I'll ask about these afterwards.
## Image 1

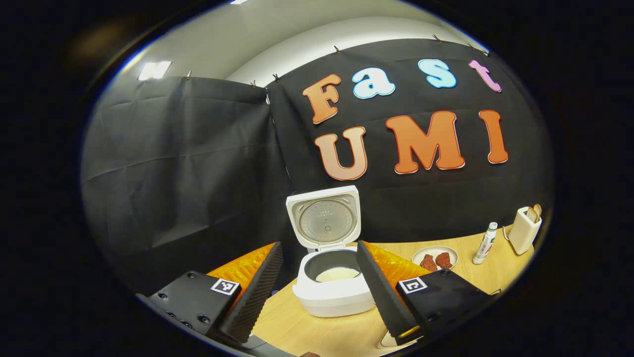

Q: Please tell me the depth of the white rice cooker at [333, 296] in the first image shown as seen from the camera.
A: Around 27.7 centimeters.
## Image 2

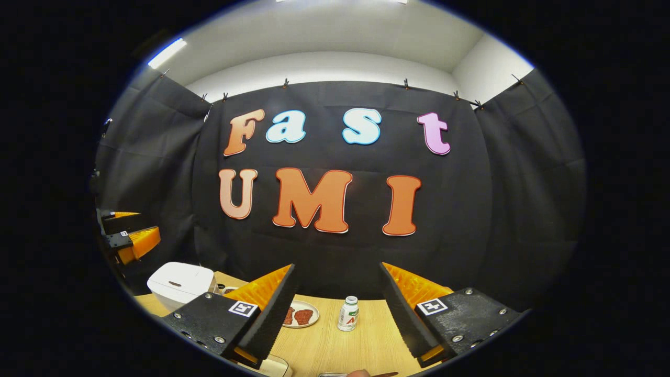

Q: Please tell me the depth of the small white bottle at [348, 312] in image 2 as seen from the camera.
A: The small white bottle at [348, 312] in image 2 sits about 37.6 centimeters away.
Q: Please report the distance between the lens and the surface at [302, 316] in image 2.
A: Roughly 46.7 centimeters.
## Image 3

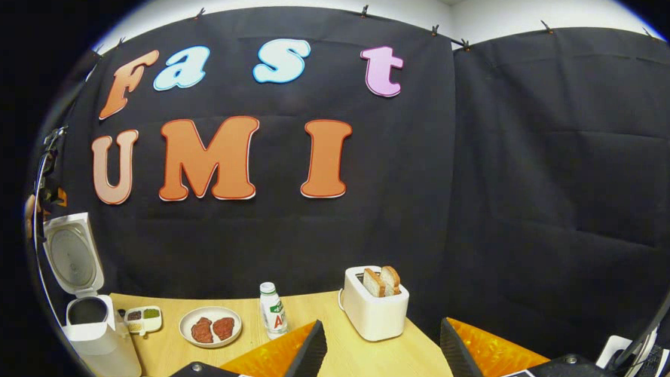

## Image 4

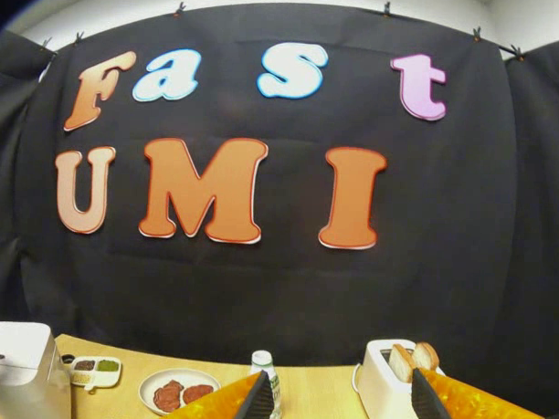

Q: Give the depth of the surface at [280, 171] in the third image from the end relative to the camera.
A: Depth: 77.7 centimeters.
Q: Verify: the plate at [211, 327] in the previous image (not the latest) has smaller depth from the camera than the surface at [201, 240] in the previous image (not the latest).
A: yes
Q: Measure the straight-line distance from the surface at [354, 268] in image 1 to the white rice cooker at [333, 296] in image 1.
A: About 27.7 centimeters apart.
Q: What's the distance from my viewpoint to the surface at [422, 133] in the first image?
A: 56.5 centimeters or so.
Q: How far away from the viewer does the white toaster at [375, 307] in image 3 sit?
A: The depth is 47.9 centimeters.
